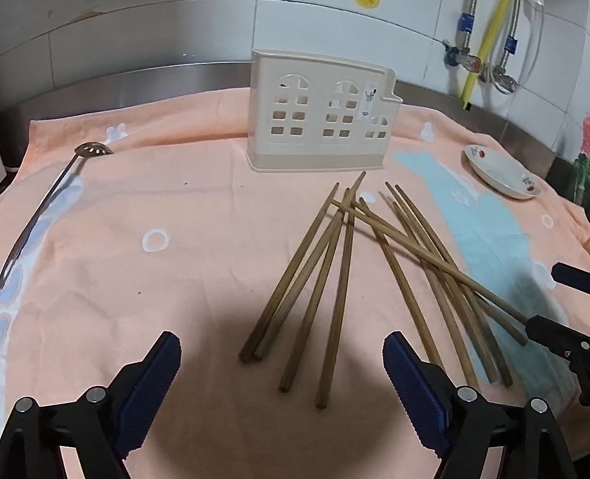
From the viewpoint of this shot, is pixel [239, 279] under 30 centimetres away? -> Yes.
Work out how far pixel [71, 379] is from the camera's viewpoint. Reply in plain English. -> In this image, the depth of pixel [71, 379] is roughly 12 centimetres.
From where this photo was taken, how far away is pixel [251, 210]? Reply in plain English. -> The distance from the camera to pixel [251, 210] is 27 centimetres.
Let me know the depth of pixel [107, 335]. Reply in plain English. -> Pixel [107, 335] has a depth from the camera of 15 centimetres.
